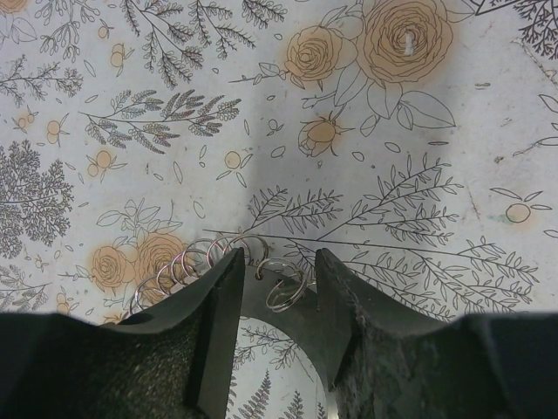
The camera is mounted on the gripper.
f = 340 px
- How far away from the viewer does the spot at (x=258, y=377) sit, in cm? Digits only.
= 18.1
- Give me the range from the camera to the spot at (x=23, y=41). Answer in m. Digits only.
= 0.227
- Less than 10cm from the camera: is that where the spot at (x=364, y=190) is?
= no
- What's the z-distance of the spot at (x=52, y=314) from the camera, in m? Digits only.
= 0.035
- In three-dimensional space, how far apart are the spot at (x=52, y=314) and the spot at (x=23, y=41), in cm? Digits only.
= 27.4
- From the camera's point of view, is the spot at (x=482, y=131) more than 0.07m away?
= yes
